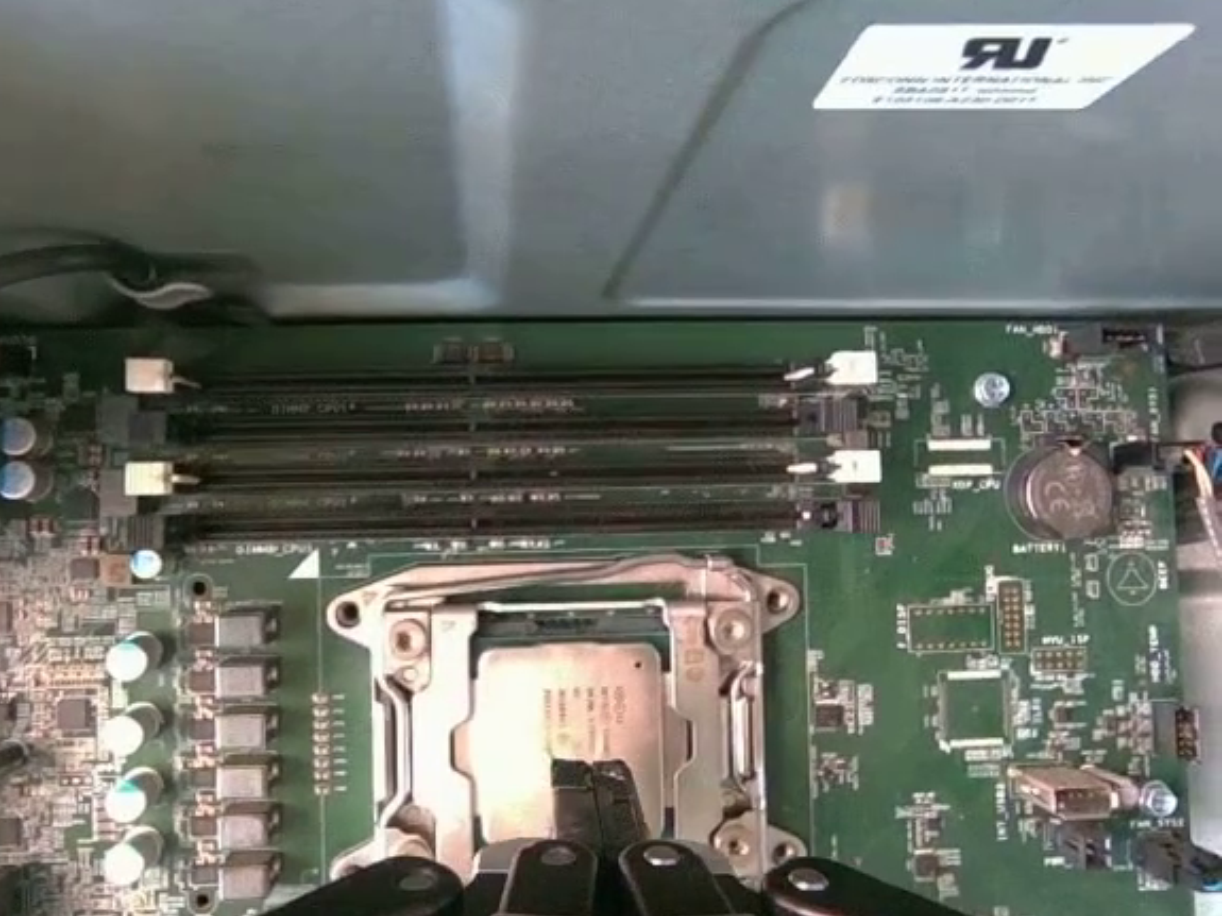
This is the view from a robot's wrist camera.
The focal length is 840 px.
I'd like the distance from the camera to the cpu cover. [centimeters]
17.5 cm
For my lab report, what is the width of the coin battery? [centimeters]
2.4 cm
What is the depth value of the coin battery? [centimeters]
18.6 cm
